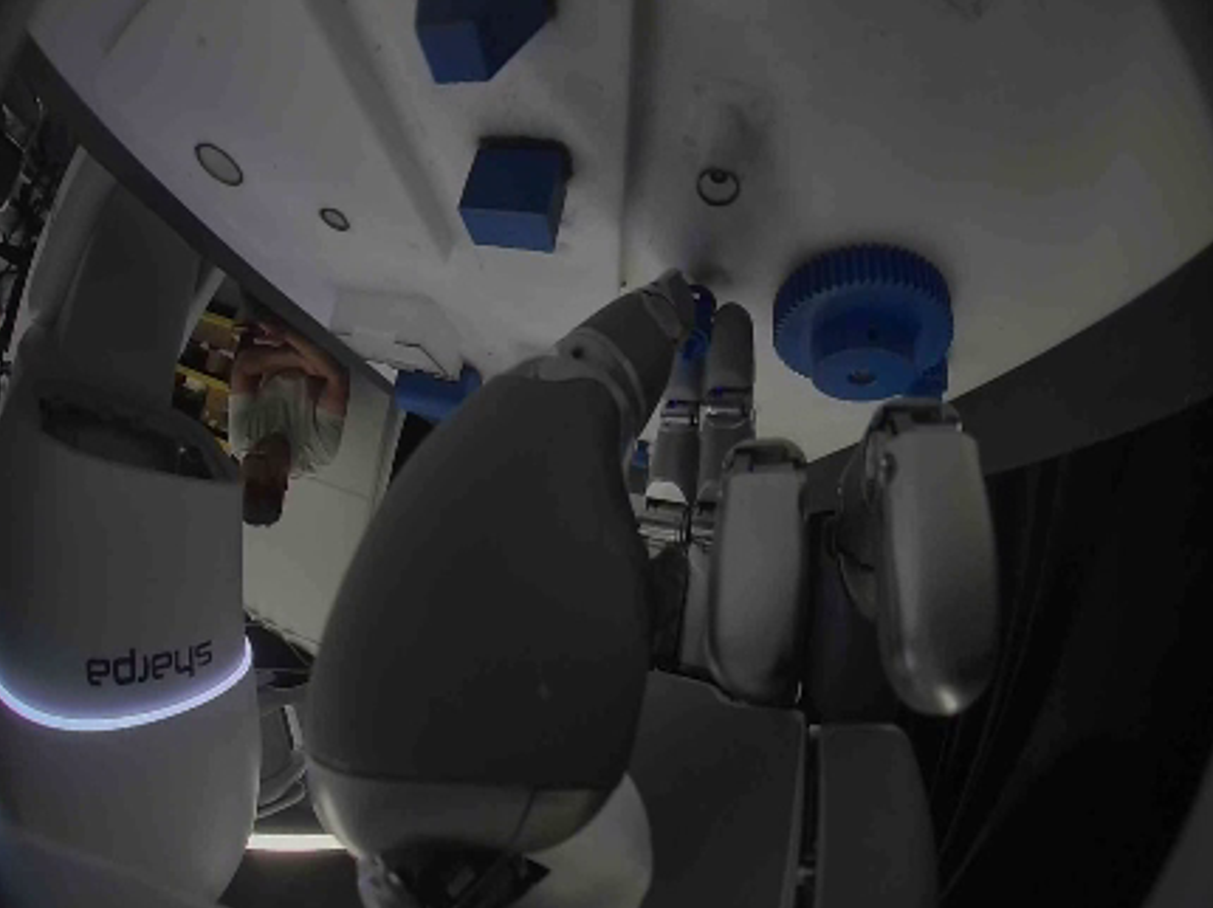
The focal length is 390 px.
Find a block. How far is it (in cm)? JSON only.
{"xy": [514, 190], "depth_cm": 7.8}
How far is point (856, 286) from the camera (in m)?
0.093
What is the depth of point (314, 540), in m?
1.360
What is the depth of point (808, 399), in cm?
19.3
